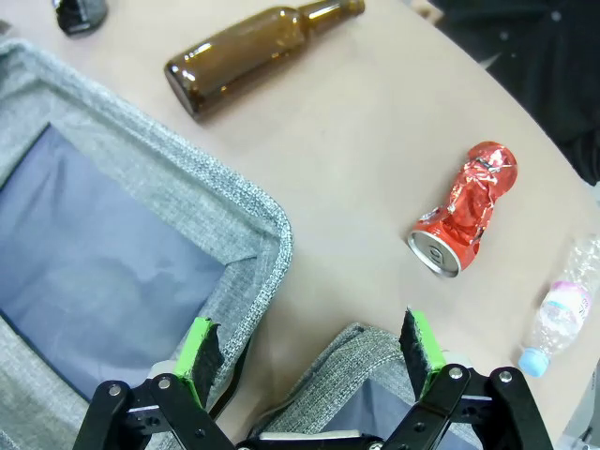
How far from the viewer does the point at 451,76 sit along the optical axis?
31.3 centimetres

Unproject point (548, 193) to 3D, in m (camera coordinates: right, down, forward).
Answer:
(0.283, -0.043, 0.314)

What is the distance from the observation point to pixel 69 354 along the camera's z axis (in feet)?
0.716

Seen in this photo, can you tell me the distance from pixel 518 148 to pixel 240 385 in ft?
1.192

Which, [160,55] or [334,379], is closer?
[334,379]

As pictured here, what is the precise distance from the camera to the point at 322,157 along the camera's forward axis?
0.913 ft

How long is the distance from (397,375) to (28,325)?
311 millimetres

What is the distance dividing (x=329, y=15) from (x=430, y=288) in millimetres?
258

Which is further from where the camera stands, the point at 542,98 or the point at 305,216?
the point at 542,98

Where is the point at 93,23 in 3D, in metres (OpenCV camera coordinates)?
(-0.211, -0.211, 0.255)

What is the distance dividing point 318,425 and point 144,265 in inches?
6.57

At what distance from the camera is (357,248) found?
272 millimetres

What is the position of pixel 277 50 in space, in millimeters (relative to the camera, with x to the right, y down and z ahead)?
(-18, -144, 244)

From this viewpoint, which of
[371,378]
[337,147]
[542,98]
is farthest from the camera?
[542,98]

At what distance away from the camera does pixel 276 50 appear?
243 millimetres

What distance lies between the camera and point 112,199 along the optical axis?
0.242 m

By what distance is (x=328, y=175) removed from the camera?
277mm

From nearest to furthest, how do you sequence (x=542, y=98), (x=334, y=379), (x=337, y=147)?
(x=334, y=379) → (x=337, y=147) → (x=542, y=98)

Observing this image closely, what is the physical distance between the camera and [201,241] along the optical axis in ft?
0.802

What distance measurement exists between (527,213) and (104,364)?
0.420 metres

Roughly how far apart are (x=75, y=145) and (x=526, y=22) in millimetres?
501

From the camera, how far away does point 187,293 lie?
24.1cm
